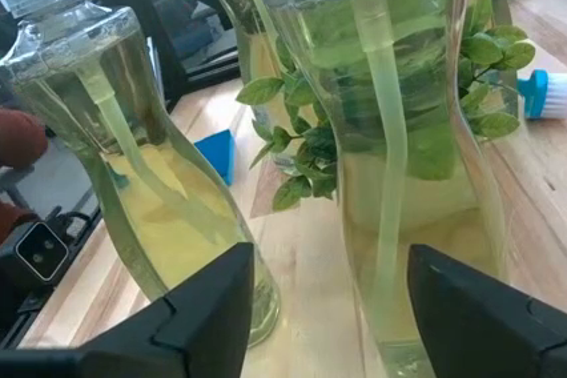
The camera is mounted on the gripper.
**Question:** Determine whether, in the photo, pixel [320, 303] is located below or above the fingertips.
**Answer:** In the photo, pixel [320, 303] is below the fingertips.

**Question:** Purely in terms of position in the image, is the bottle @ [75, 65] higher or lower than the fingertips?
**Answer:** The bottle @ [75, 65] is higher in the image.

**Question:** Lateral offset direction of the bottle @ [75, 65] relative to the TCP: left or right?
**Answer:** My answer: left.

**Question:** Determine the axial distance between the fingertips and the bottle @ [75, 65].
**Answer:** Approximately 3.0 inches.

